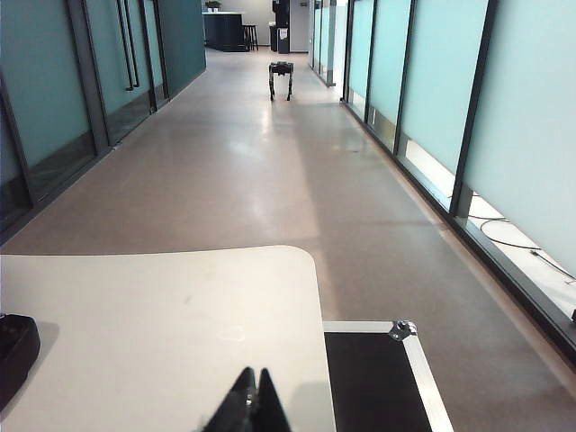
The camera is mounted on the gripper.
<question>how far is it the spot at (462, 379) to the spot at (237, 61)
Measure in feet.</question>
<answer>23.0 ft</answer>
<question>Find the depth of the spot at (545, 221). Measure in feet.</question>
<answer>4.9 ft</answer>
<question>Can you tell me which is farther away, the spot at (550, 336) or the spot at (167, 110)?</question>
<answer>the spot at (167, 110)</answer>
<question>How far is the spot at (92, 121) to the spot at (526, 104)? Measure in feet.</question>
<answer>9.3 ft</answer>
